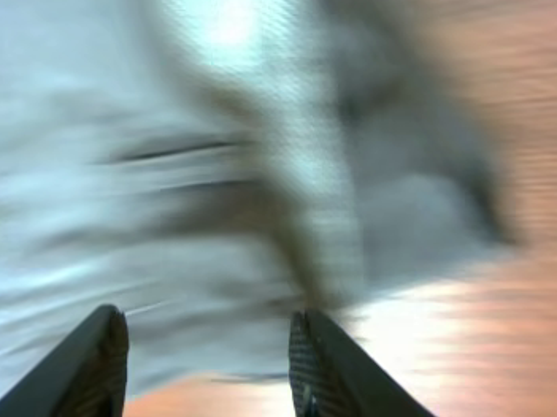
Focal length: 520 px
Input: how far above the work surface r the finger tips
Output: ~0.098 meters.
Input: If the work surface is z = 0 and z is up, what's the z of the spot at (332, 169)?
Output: ~0.000 meters.
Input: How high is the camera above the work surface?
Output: ~0.166 meters.
